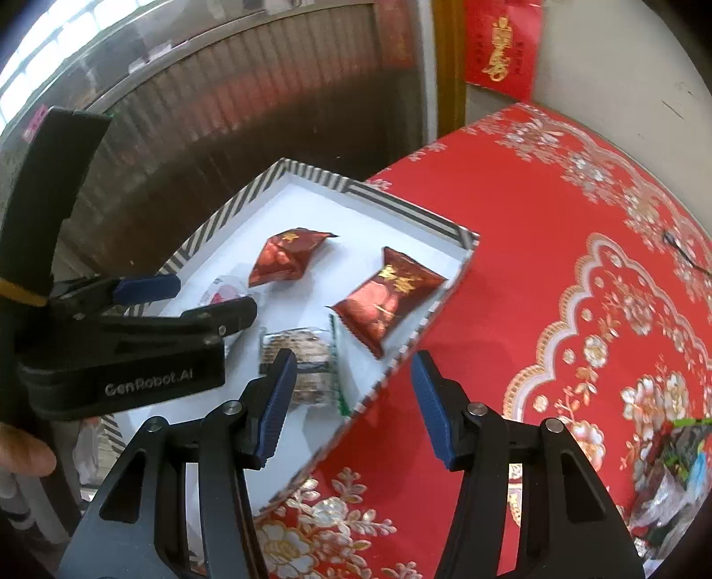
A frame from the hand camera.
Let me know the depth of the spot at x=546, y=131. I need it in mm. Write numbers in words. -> Two hundred ninety-nine millimetres
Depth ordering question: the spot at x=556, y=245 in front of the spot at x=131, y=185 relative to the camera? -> Yes
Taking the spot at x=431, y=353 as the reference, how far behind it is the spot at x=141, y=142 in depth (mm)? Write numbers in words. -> Fifty millimetres
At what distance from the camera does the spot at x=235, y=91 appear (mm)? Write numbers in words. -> Two hundred seventy-two millimetres
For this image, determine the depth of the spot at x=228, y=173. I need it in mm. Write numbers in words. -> Three hundred fifty millimetres
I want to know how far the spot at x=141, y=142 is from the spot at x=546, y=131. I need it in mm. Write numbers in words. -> Five hundred eighty-two millimetres
